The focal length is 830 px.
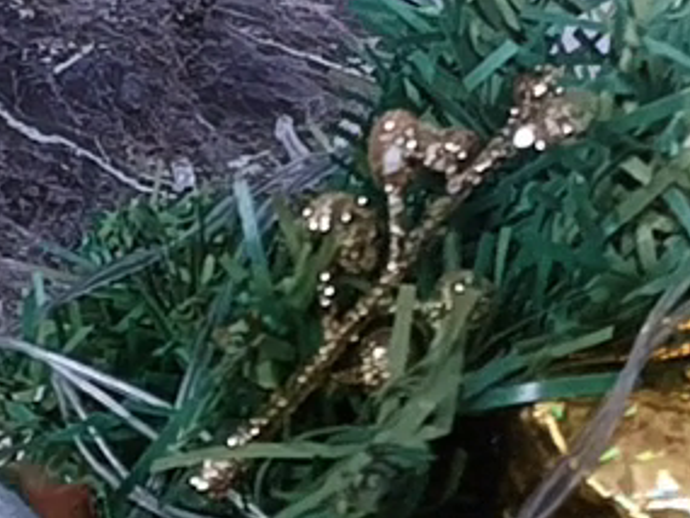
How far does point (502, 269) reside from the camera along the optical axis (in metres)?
0.090

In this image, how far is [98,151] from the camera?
1.537 feet

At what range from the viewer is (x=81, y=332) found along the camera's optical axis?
11.4 centimetres

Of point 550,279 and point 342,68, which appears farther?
point 342,68

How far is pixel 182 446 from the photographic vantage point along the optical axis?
9.0 cm

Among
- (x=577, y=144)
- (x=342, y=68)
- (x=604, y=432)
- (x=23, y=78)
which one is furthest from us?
(x=342, y=68)

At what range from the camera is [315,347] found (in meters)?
0.093

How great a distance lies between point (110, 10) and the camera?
22.37 inches

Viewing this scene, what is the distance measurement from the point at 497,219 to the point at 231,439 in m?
0.039

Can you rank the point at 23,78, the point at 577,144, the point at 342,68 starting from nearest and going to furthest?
1. the point at 577,144
2. the point at 23,78
3. the point at 342,68

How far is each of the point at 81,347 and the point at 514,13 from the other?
7.5cm

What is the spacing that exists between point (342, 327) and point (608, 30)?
0.046 meters

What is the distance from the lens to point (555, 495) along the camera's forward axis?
0.222 ft

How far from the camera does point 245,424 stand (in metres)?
0.089

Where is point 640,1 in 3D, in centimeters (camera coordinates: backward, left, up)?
(-8.4, -3.2, 2.8)

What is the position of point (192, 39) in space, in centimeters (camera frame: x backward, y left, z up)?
(-55.8, 10.5, 15.3)

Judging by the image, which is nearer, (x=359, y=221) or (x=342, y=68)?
(x=359, y=221)

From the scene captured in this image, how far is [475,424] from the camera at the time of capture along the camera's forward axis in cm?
7.9

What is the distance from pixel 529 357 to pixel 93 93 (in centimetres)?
47.2

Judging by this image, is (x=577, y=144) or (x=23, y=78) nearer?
(x=577, y=144)

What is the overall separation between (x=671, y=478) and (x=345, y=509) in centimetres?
2.9

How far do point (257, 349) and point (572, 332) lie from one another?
0.034 m

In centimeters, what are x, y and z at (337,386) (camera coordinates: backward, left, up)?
(-9.1, 0.1, -1.4)
